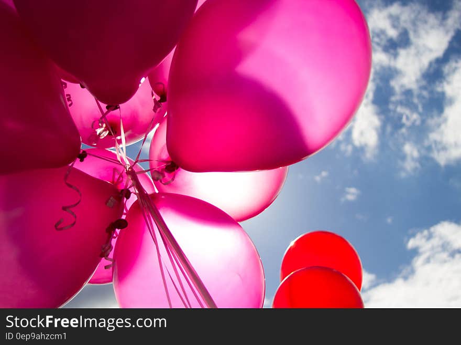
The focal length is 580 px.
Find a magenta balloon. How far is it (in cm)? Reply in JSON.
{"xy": [201, 251], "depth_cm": 105.9}
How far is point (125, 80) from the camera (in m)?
0.97
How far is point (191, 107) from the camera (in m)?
0.99
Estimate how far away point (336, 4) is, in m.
0.98
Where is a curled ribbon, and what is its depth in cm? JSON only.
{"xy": [72, 205], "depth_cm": 99.0}
